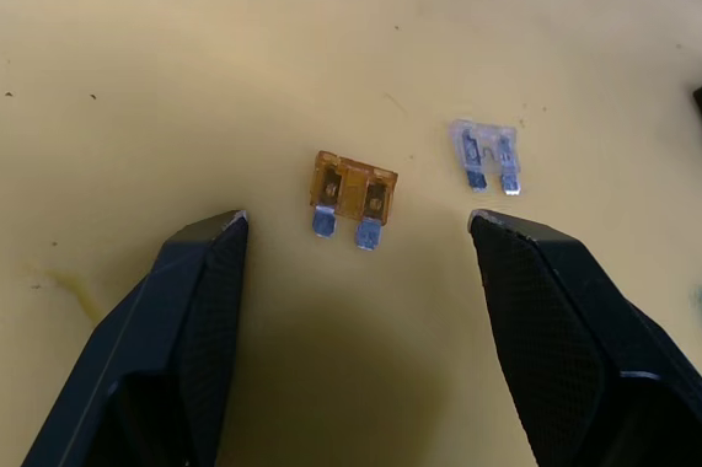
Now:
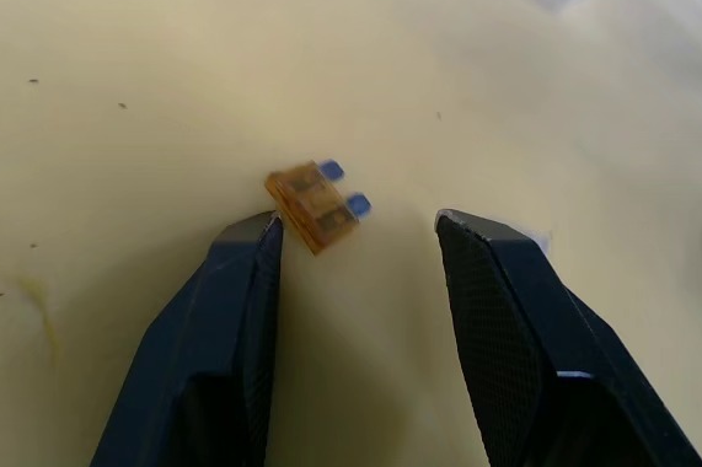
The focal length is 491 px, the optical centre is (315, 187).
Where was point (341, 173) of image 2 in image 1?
moved
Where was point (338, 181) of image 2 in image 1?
moved
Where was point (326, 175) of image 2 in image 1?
moved
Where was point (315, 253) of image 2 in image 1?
moved
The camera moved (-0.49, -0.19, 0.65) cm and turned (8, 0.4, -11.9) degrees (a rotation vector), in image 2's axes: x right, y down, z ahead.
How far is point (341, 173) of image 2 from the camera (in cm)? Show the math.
Same point in image 1: it moved, so can't triangulate
Depth: about 11.5 cm
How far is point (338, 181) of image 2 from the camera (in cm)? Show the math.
Same point in image 1: it moved, so can't triangulate
Depth: about 11.4 cm
